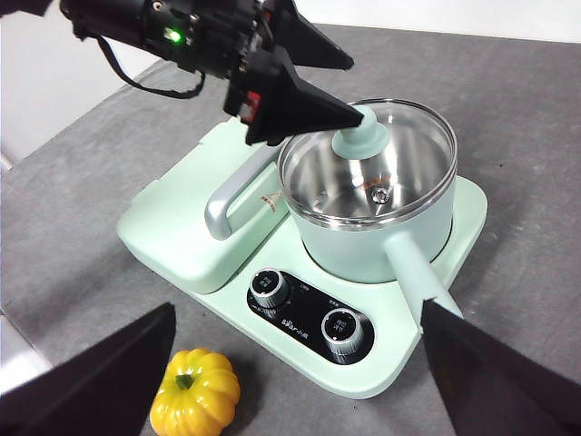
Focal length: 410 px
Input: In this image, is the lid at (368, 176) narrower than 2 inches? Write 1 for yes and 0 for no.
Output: 0
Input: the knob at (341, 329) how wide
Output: about 1.3 inches
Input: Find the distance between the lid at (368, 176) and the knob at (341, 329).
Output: about 5.2 inches
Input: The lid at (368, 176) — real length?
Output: about 6.1 inches
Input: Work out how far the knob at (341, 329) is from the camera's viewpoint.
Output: about 13.4 inches
